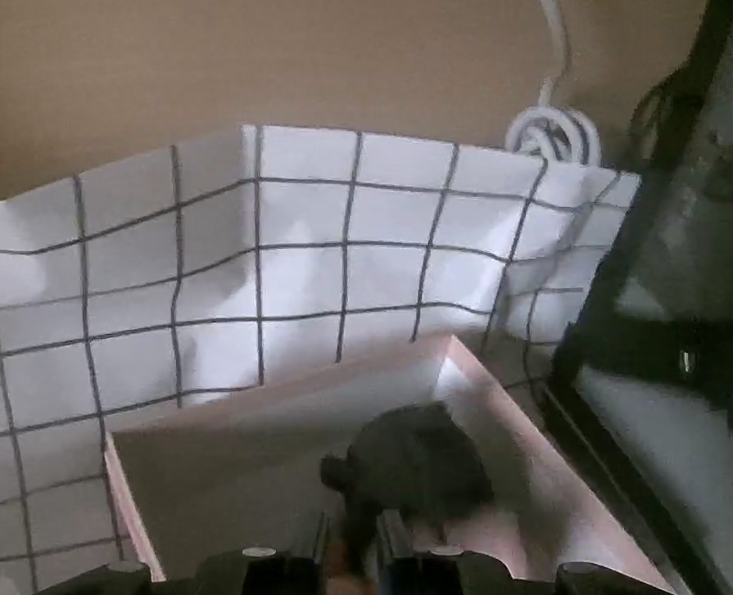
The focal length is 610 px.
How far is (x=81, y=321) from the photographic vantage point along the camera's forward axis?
0.276 meters

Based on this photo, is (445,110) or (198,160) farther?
(445,110)

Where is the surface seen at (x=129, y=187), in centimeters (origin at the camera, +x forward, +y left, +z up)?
(23.7, 9.6, 4.7)

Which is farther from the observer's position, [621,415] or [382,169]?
[621,415]

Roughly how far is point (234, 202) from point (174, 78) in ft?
0.220

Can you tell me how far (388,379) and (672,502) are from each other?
181 millimetres

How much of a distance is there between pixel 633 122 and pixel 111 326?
326 millimetres

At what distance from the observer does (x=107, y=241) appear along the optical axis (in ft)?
0.798

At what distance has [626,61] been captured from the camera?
34.0 cm

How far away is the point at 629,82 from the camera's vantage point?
351 millimetres

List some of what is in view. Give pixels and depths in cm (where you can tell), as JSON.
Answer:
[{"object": "white cable", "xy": [544, 1]}, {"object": "pink box", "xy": [513, 416], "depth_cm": 30.9}]

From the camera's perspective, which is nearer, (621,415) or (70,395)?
(70,395)

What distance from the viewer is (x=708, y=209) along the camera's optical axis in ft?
0.933

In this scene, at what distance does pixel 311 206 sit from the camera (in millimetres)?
308

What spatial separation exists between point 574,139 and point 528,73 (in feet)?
0.166

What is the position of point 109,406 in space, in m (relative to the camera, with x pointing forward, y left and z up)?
(0.288, 0.130, -0.052)

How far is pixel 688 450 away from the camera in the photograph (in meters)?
0.301

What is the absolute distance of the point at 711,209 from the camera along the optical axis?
0.928ft
